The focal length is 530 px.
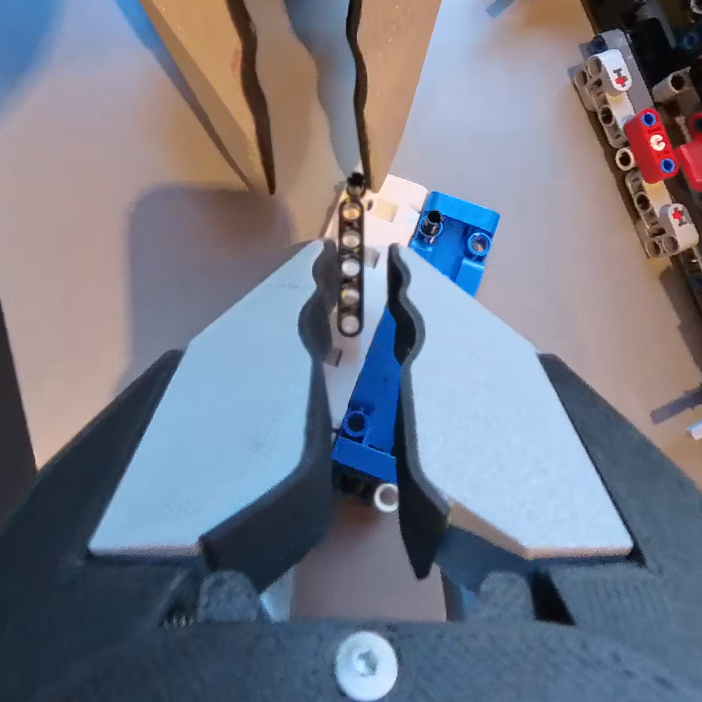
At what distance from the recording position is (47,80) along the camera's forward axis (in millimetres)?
156

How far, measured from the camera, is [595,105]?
0.577 feet

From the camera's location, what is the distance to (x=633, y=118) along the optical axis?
0.539 feet

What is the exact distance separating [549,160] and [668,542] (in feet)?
0.482

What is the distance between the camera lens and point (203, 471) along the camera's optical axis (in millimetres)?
76

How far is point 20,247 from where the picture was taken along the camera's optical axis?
15.5 cm

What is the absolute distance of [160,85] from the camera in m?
0.161

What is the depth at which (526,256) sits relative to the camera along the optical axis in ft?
0.580

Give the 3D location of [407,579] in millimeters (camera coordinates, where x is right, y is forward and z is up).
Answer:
(17, 169, -68)

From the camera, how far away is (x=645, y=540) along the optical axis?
67 mm

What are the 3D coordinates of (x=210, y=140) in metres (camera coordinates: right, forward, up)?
(-0.045, 0.163, 0.067)

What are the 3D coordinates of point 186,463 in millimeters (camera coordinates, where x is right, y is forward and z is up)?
(-23, 77, -15)

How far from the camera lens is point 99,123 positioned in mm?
158
